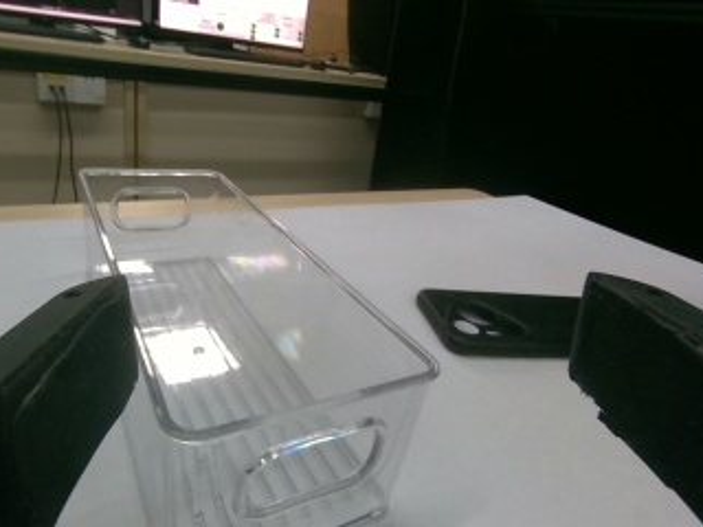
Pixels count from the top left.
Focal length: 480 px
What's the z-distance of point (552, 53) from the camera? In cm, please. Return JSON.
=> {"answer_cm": 126.1}
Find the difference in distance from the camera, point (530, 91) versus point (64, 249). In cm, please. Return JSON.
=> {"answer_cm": 97.5}
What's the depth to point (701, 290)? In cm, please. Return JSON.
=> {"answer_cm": 52.6}
